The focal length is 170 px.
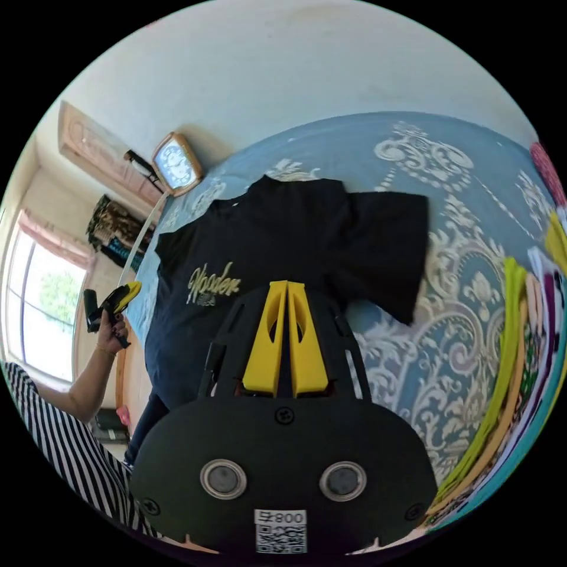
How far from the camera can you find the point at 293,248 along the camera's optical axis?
0.293m

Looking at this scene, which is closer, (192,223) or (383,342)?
(383,342)

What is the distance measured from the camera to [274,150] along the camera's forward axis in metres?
0.502

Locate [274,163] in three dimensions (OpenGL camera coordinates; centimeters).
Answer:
(-3.9, 41.6, -46.1)

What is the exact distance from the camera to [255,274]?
319 millimetres

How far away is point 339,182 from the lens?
297 millimetres

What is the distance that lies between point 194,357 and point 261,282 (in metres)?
0.239

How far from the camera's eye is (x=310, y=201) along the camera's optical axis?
0.313m

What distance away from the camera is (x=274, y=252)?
0.312m

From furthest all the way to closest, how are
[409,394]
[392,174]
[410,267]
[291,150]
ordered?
[291,150] > [392,174] > [410,267] > [409,394]

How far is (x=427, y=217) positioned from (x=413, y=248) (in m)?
0.069

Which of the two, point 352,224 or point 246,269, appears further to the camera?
point 246,269

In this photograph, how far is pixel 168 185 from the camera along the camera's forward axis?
89.1 cm

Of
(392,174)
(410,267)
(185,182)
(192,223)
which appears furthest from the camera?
(185,182)

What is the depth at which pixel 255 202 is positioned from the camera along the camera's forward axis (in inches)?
16.01

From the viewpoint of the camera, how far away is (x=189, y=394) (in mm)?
287

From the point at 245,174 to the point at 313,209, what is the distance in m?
0.412

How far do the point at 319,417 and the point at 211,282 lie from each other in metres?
0.397

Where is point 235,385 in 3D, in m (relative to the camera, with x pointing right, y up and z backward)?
(-0.020, -0.039, -0.057)

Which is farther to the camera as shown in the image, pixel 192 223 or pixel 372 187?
pixel 192 223

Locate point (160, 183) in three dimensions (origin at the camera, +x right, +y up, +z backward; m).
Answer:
(-1.097, 0.911, -1.029)

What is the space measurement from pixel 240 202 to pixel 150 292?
58.0cm

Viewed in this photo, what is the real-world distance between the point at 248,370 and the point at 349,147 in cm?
52.7
